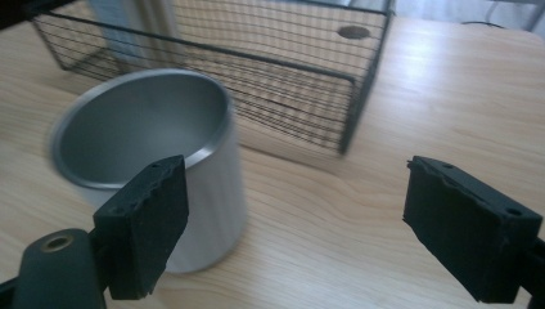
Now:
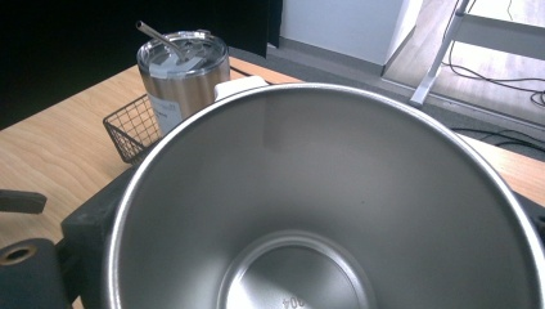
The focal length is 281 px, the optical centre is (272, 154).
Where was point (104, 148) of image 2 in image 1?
[39, 66]
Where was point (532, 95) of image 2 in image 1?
hidden
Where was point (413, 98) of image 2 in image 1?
hidden
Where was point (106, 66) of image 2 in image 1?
hidden
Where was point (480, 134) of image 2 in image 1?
hidden
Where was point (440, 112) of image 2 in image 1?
hidden
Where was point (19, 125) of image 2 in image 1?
out of view
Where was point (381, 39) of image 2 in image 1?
out of view
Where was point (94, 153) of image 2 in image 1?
[28, 71]
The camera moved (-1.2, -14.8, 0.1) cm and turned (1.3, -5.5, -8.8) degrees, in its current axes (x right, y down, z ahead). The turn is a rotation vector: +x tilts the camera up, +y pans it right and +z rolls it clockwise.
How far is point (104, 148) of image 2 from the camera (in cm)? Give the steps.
Same point in image 1: (39, 66)
Lens distortion: small
With the camera's turn undone = (39, 66) rotated by (-1.3, 5.5, 8.8) degrees = (97, 49)
Parallax in y = 49 - 148 = -99 px
Pixels from centre = 49 - 154 = -105 px
Depth = (focal length * move down - pixels from centre * move ahead) / parallax = (281 * (-14.8) - (-105) * 0.1) / (-99) = (-4158.8 - (-10.5)) / (-99) = -4148.3 / (-99) = 41.9 cm
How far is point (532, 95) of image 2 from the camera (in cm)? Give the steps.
Same point in image 1: hidden, so can't triangulate
Depth ≈ 169.1 cm
